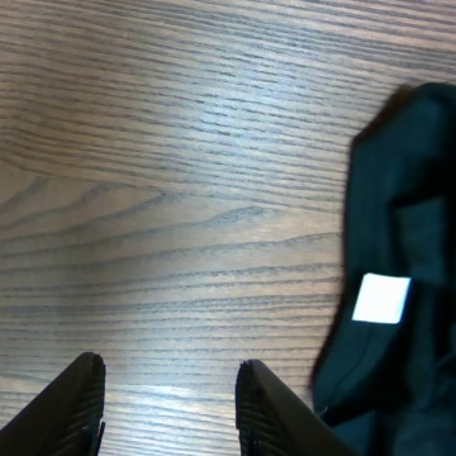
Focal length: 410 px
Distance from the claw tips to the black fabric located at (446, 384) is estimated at 0.241 m.
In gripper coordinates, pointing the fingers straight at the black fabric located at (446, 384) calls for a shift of 0.170 m to the right and 0.126 m down.
